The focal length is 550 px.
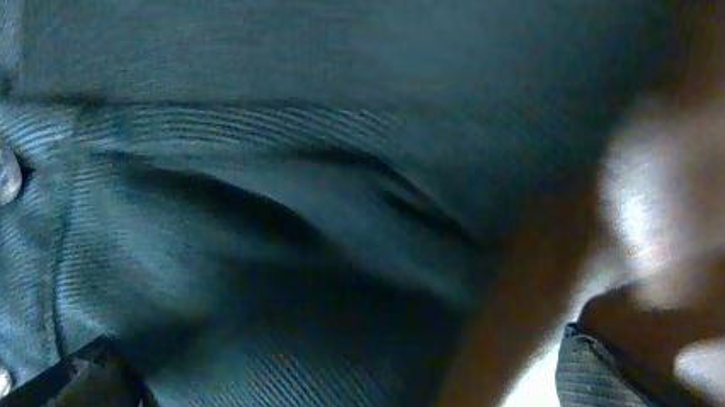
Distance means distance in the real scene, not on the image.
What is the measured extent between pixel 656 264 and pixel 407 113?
0.148ft

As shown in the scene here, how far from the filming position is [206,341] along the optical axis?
0.276 ft

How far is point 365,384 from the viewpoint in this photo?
8.4 centimetres

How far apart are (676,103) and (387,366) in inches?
2.23

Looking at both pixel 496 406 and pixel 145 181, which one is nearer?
pixel 145 181

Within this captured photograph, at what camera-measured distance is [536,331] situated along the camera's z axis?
97 mm

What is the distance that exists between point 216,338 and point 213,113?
0.110 ft

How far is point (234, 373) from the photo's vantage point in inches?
3.31

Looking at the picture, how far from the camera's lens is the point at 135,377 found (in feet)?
0.301

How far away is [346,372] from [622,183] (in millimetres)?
50

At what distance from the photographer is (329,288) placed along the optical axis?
8.3cm

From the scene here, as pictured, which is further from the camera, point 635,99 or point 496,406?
point 496,406

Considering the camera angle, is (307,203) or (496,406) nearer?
(307,203)

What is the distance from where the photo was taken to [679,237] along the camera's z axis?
83 mm

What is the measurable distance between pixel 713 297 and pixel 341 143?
0.059 metres

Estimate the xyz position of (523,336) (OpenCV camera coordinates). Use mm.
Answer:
(28, 23, 99)

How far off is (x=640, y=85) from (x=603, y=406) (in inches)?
1.81

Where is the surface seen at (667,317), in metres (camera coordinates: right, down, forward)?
(0.047, 0.017, 0.086)

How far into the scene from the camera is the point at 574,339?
92 mm

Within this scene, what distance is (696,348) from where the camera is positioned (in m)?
0.085

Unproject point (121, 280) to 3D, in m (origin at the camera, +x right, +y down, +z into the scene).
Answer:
(-0.038, 0.012, 0.086)
